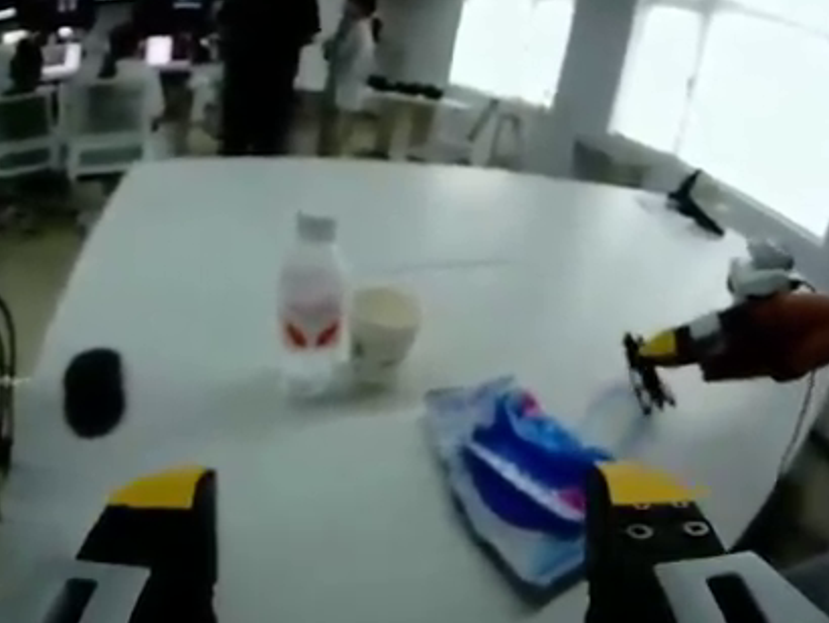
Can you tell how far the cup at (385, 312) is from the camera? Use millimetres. about 396 mm
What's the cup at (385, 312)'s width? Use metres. about 0.057 m
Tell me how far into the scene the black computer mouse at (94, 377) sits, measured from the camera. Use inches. about 12.2 in
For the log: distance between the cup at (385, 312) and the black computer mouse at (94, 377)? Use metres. about 0.283 m
